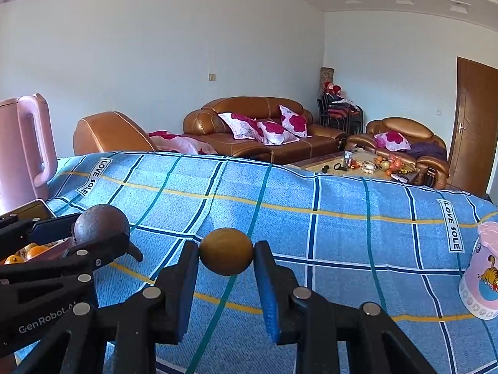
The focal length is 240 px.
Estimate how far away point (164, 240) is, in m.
0.281
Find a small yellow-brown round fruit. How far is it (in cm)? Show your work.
Location: (226, 251)
Endpoints: (226, 227), (226, 275)
Apparent size = 275 − 227 = 48 px
Real size ≈ 2.5 cm
Depth = focal length × real size ÷ apparent size = 240 × 2.5 ÷ 48 = 12.5 cm
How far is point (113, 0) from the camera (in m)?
1.616
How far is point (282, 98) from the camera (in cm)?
311.8
